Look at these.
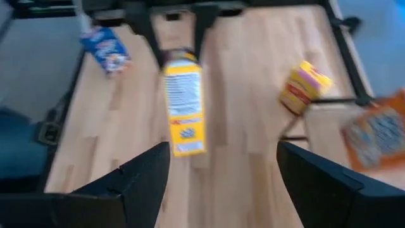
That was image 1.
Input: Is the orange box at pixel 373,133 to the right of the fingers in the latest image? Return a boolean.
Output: true
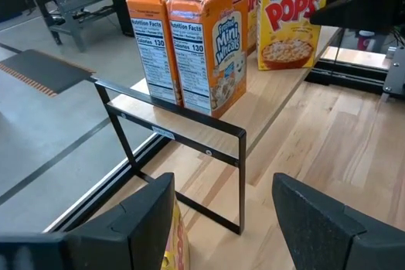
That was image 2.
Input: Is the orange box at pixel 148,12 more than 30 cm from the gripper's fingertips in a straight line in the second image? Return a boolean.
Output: false
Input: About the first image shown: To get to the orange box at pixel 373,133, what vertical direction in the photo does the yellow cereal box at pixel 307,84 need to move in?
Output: down
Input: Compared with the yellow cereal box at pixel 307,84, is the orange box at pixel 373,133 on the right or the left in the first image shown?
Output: right
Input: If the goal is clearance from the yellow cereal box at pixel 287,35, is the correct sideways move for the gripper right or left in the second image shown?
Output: left
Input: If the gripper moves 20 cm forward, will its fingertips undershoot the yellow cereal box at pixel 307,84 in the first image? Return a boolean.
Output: true
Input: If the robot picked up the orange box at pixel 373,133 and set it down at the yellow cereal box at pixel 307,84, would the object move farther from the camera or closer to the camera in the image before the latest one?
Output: farther
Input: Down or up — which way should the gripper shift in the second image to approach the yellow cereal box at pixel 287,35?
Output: up
